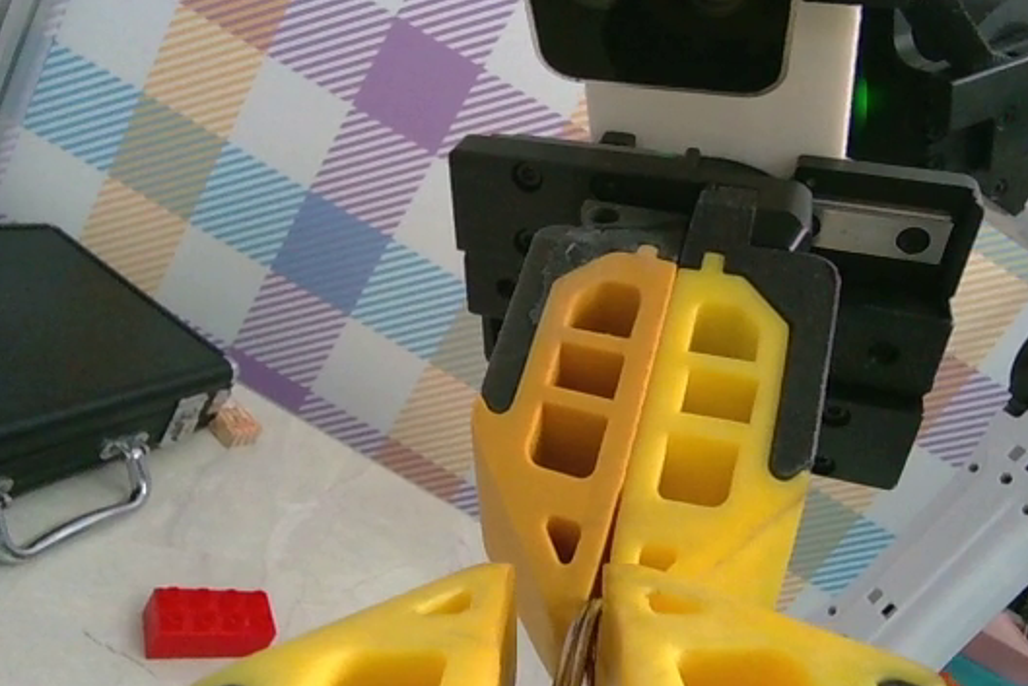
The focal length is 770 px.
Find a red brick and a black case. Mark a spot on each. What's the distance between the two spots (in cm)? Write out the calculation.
Red brick: at (205, 620), depth ≈ 40.7 cm
Black case: at (57, 370), depth ≈ 45.0 cm
Difference in the image plane ≈ 17.0 cm
Depth difference = 45.0 - 40.7 = 4.3 cm
Distance = √(difference in the image plane² + depth difference²) = √(17.0² + 4.3²) = 17.5 cm
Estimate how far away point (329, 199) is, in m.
0.709
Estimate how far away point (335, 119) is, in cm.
69.1
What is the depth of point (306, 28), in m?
0.673
